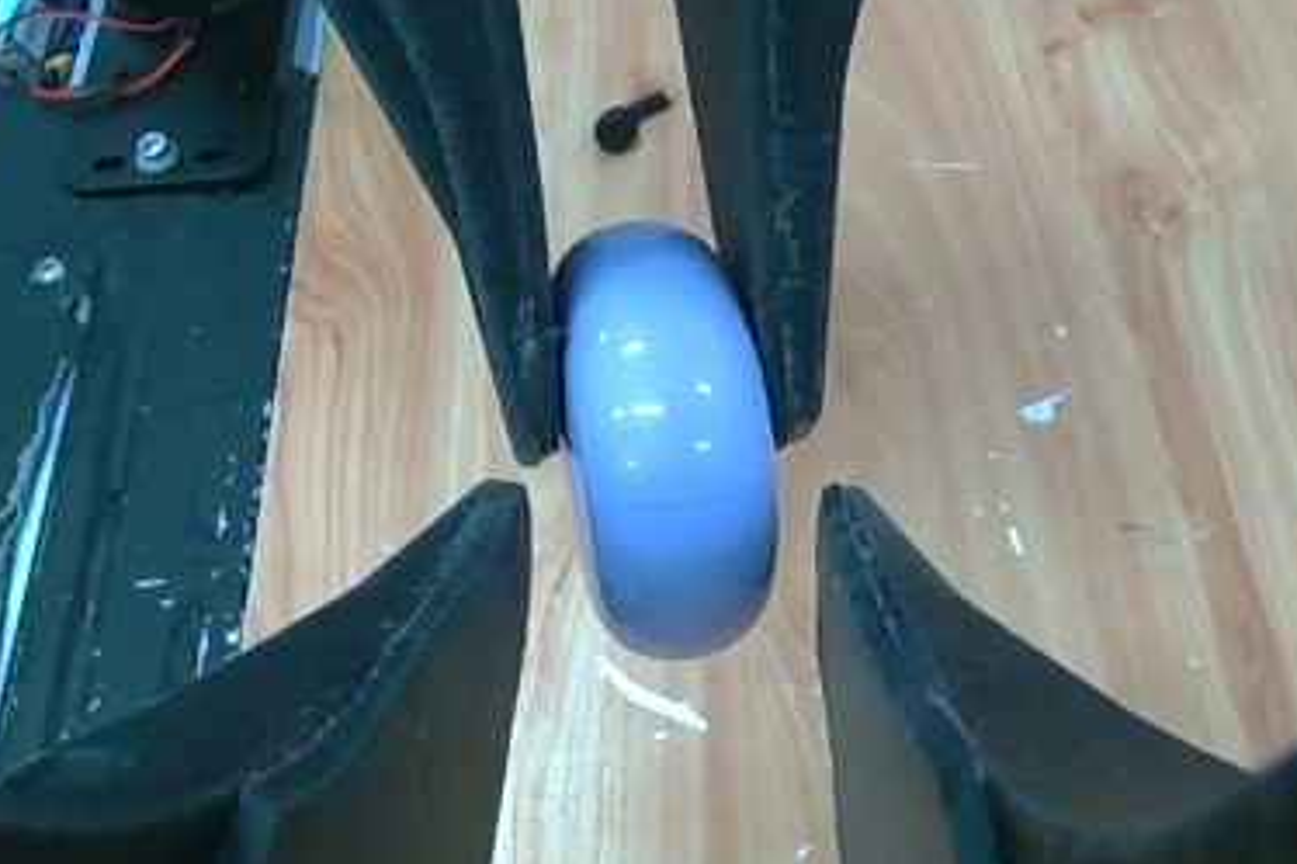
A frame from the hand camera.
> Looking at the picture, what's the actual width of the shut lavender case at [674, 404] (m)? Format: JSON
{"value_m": 0.021}
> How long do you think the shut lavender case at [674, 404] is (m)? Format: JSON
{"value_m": 0.047}
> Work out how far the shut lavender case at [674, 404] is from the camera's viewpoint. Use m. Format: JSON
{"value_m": 0.132}
